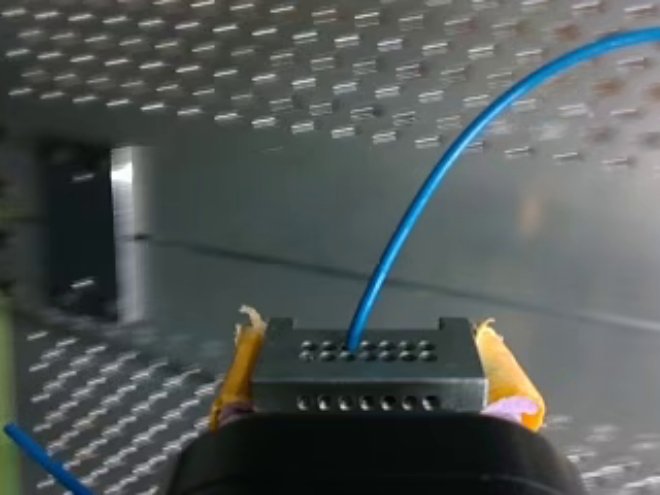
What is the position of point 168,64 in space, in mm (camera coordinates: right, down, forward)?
(-79, -89, 312)

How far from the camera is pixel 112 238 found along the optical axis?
33.9 cm

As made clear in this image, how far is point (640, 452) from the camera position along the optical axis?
279 mm

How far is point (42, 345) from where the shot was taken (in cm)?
37.4

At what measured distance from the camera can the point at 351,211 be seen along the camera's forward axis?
0.979ft

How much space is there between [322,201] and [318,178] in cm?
1.1

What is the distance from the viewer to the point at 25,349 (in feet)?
1.24

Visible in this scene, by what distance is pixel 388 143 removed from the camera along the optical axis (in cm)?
28.6

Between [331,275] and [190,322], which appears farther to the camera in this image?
[190,322]

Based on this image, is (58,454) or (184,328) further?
(58,454)

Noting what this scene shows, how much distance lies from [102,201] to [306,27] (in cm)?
14.2

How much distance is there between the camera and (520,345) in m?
0.29

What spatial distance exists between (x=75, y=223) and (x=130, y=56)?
95mm

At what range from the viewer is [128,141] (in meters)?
0.33

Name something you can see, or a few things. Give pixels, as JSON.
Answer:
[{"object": "connector", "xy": [368, 378]}, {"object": "blue cable", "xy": [427, 192]}]

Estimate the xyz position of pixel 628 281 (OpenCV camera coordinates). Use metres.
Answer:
(0.130, 0.015, 0.266)

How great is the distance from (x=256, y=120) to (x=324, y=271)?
0.263 feet

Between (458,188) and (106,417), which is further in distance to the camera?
(106,417)
